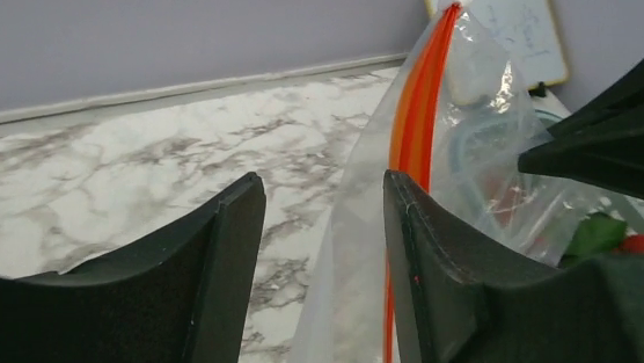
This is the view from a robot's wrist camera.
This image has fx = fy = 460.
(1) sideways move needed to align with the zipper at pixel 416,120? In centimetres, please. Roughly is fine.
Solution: 4 cm to the right
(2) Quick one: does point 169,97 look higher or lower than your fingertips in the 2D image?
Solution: higher
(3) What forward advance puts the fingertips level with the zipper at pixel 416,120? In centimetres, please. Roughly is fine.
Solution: about 4 cm
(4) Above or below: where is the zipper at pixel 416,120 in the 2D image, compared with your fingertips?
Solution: above
